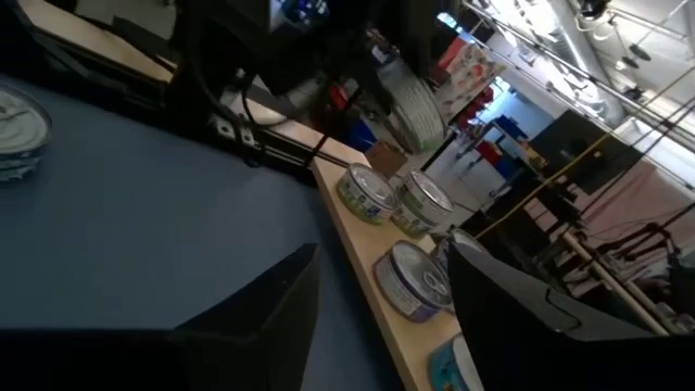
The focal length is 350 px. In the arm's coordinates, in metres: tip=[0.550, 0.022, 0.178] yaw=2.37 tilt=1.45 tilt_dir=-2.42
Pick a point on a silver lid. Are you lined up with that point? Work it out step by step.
Silver lid: at (426, 278)
Where the gripper would land if lowered straight down: below the image
Gap right in the image ≈ 0.160 m
Gap up in the image ≈ 0.196 m
Image right, in the arm's axes = (cos(yaw), sin(yaw)) = (cos(2.37), sin(2.37)) = (-0.717, 0.697)
Image up, in the arm's axes = (-sin(yaw), cos(yaw)) = (-0.697, -0.717)
Move = gap right × image right + gap up × image up = 0.160 × (-0.717, 0.697) + 0.196 × (-0.697, -0.717) = (-0.251, -0.029) m
New position = tip + move = (0.550, 0.022) + (-0.251, -0.029) = (0.299, -0.007) m
Length of the move = √((-0.251)² + (-0.029)²) = 0.253 m
Lined up (within 0.02 m)? 0.253 ≥ 0.02, so no
